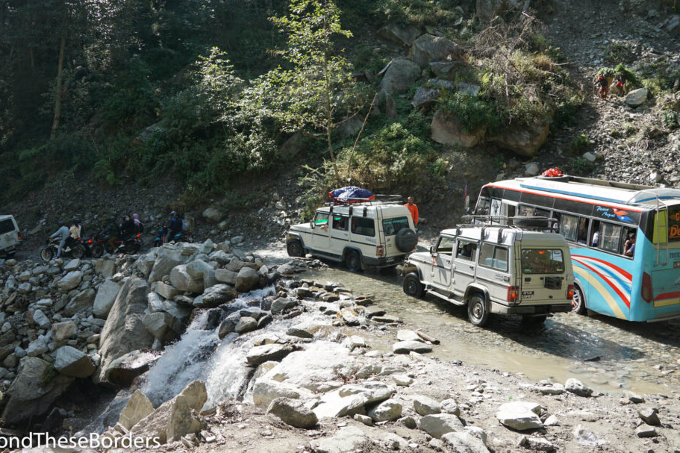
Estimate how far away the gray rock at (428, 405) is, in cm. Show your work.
Endpoints: (413, 406), (441, 406)
Actual span ≈ 36.0 cm
Span in the image = 441 − 413 = 28 px
Focal length ≈ 490 px
Depth = focal length × actual span ÷ span in the image = 490 × 36.0 ÷ 28 = 630.0 cm
